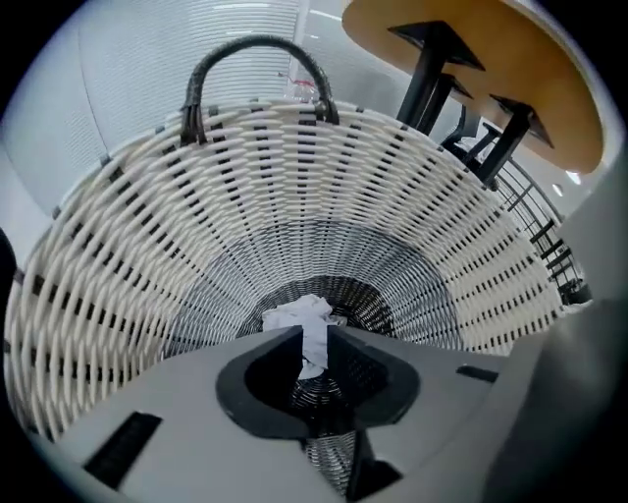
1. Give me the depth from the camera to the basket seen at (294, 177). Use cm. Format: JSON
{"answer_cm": 14.5}
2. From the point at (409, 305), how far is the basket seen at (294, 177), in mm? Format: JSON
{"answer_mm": 310}
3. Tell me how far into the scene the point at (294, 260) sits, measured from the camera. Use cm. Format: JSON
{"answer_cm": 24.9}
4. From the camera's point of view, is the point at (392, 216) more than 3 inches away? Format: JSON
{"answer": true}
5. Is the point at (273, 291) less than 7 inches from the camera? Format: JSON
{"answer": false}
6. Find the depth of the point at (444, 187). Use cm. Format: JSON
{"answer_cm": 13.8}
